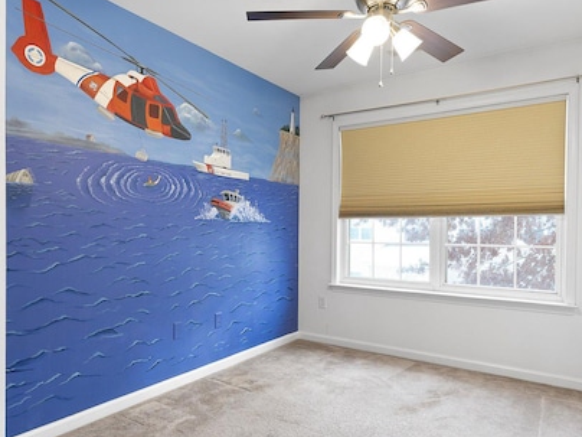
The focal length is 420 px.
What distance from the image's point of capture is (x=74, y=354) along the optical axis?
249cm

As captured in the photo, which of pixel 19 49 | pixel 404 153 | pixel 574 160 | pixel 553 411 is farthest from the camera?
pixel 404 153

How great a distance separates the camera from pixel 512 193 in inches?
137

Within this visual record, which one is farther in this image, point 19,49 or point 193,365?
point 193,365

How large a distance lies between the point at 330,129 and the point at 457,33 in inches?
61.2

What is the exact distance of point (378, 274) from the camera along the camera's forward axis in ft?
13.9

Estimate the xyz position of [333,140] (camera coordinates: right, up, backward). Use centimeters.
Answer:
(44, 81, -441)

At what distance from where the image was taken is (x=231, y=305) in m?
3.66

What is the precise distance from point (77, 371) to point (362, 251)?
285 cm

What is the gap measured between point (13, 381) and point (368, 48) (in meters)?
2.66

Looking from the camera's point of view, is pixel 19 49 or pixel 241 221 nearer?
pixel 19 49

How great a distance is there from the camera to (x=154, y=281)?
9.83 ft

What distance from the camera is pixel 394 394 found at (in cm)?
303

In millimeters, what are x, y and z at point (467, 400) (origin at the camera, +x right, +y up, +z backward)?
(1265, -1305, -2932)

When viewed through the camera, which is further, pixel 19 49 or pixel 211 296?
pixel 211 296

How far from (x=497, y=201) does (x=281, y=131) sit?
2.14m

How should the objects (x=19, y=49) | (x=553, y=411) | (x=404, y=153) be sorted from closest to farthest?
(x=19, y=49) → (x=553, y=411) → (x=404, y=153)

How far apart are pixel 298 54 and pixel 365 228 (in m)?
1.84

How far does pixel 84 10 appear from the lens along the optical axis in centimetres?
262

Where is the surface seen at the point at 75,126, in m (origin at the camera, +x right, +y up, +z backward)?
(-1.31, 0.56, -2.55)

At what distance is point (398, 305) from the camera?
157 inches

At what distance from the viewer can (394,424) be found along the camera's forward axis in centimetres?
255

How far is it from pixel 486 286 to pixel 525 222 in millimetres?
629
